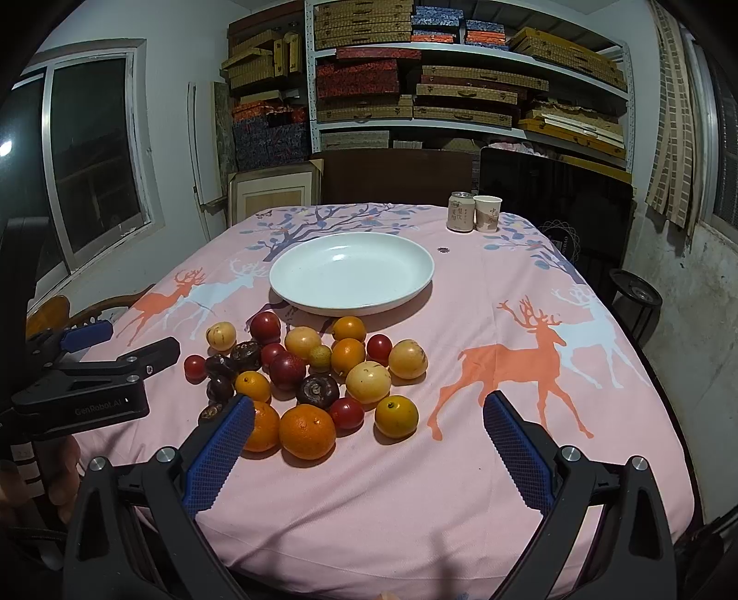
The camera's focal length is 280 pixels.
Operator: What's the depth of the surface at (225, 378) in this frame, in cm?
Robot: Roughly 26.1 cm
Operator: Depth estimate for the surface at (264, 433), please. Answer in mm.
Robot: Roughly 207 mm
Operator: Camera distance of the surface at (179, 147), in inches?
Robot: Roughly 44.0 in
